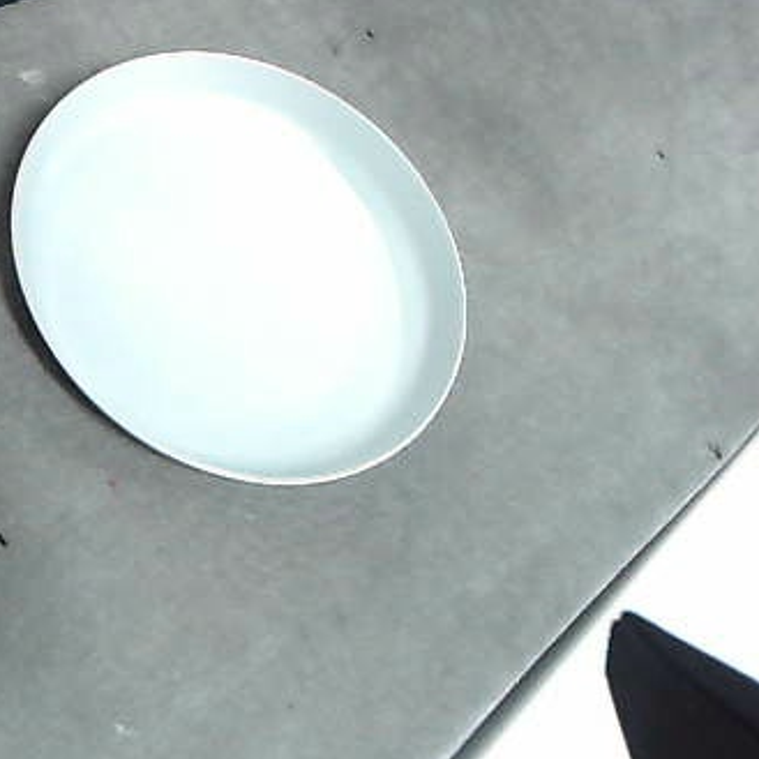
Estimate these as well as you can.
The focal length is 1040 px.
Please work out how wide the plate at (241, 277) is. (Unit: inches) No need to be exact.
Close to 7 in.
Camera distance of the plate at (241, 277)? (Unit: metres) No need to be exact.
Around 0.42 m.
